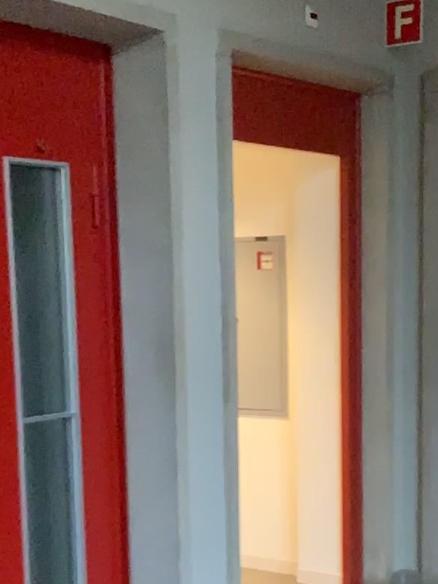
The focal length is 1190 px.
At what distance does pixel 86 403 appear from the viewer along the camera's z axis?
4.40 meters

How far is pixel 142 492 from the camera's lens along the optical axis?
4.40 metres

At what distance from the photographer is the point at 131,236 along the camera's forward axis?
4.34 meters

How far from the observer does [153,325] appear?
4.40 meters
